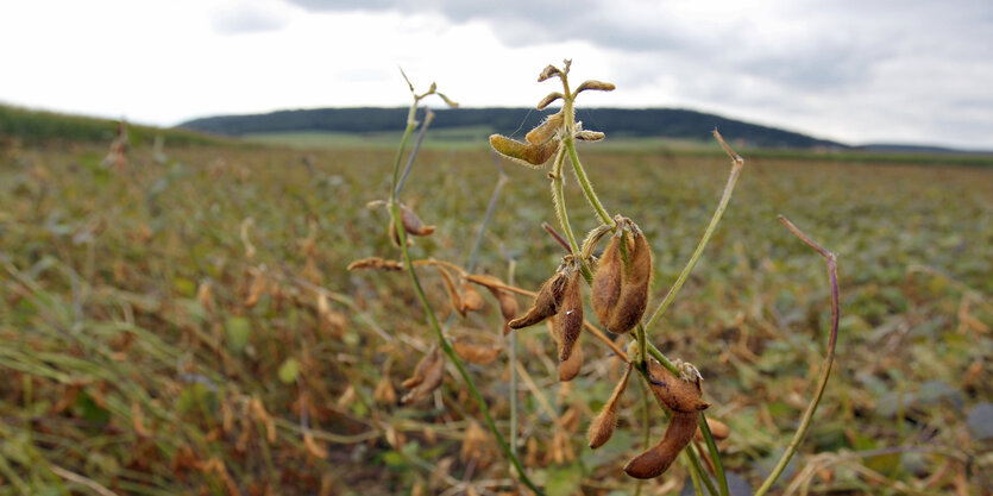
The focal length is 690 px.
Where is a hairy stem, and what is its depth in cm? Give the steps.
Pixel: (435, 324)
Edge pixels: (414, 102), (535, 491)
Apparent size = √((535 - 414)² + (491 - 102)²) = 407 px
True size ≈ 24.2 cm
Depth = focal length · true size / apparent size = 690 · 24.2 / 407 = 41.0 cm
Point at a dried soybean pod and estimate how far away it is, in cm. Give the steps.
Pixel: (633, 287)
Edge pixels: (622, 332), (643, 234)
Apparent size = √((643 - 622)² + (332 - 234)²) = 100 px
True size ≈ 3.7 cm
Depth = focal length · true size / apparent size = 690 · 3.7 / 100 = 25.5 cm
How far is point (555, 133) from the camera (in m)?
0.27
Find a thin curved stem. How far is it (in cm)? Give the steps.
Pixel: (706, 232)
Edge pixels: (649, 327), (740, 156)
Apparent size = √((740 - 649)² + (327 - 156)²) = 194 px
True size ≈ 9.2 cm
Depth = focal length · true size / apparent size = 690 · 9.2 / 194 = 32.7 cm
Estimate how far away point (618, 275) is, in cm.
25.7
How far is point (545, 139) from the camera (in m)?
0.27
